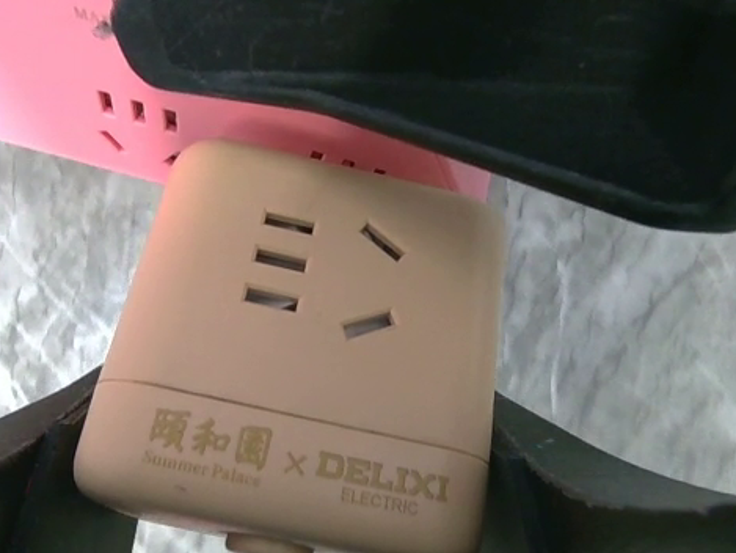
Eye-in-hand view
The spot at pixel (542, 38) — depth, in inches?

2.7 in

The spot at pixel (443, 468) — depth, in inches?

3.5 in

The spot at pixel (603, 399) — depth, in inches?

7.3 in

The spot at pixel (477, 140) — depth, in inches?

2.9 in

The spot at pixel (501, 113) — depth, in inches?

2.9 in

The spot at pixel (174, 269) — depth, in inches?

3.7 in

